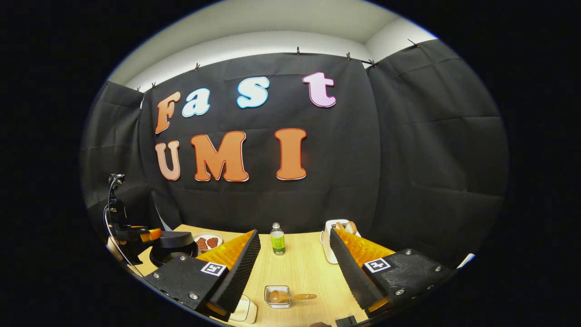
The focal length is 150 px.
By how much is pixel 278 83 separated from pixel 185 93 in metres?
0.689

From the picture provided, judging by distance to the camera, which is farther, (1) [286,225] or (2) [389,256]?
(1) [286,225]

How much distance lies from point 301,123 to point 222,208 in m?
0.768

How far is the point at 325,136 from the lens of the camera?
2.579 ft

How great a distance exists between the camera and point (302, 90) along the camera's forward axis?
2.442ft

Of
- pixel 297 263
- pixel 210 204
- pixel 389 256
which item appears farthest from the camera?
pixel 210 204

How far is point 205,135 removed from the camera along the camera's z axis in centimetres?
75.0

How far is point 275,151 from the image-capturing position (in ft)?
2.594

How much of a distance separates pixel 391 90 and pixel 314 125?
58.1 centimetres

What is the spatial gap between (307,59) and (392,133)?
2.537 ft

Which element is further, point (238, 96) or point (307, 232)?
point (307, 232)

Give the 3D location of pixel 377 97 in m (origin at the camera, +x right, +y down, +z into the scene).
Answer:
(0.586, -0.534, 0.753)

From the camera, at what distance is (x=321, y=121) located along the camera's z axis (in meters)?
0.774

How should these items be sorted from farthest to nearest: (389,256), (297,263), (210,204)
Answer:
(210,204), (297,263), (389,256)

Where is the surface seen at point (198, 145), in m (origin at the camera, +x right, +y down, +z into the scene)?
(-0.577, -0.154, 0.754)

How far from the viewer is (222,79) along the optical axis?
2.318 feet

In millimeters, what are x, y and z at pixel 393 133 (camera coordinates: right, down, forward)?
(605, -223, 681)

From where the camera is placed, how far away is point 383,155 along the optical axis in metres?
0.782

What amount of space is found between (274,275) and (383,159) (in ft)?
3.040

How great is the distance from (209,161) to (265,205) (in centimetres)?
45.5

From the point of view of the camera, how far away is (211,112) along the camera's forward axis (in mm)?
739

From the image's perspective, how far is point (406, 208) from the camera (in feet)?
1.899

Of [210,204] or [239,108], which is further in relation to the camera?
[210,204]
